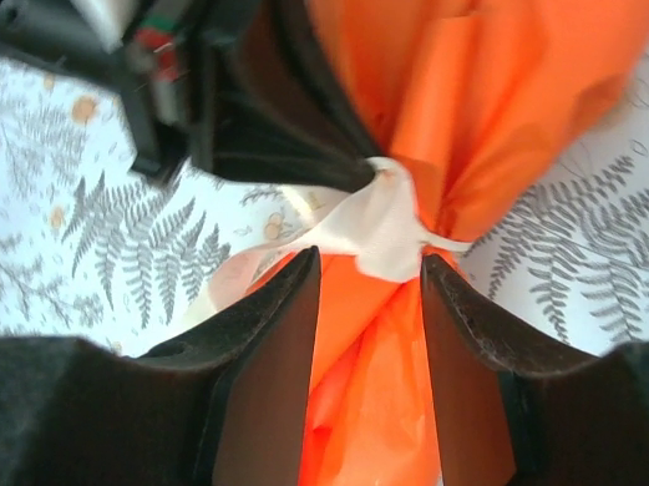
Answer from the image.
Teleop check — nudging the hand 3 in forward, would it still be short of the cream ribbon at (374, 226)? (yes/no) no
